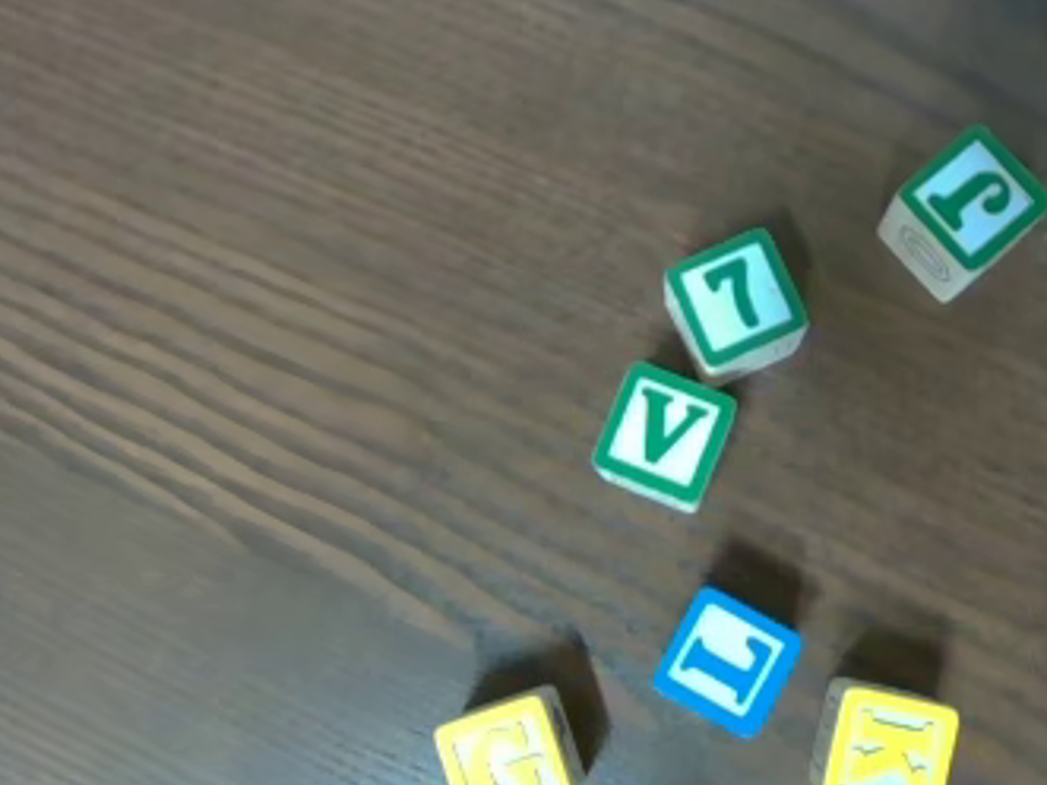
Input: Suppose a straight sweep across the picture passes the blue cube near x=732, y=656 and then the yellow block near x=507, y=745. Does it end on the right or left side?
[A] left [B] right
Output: [A]
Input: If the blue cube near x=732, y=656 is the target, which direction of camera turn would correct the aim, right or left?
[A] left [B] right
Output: [B]
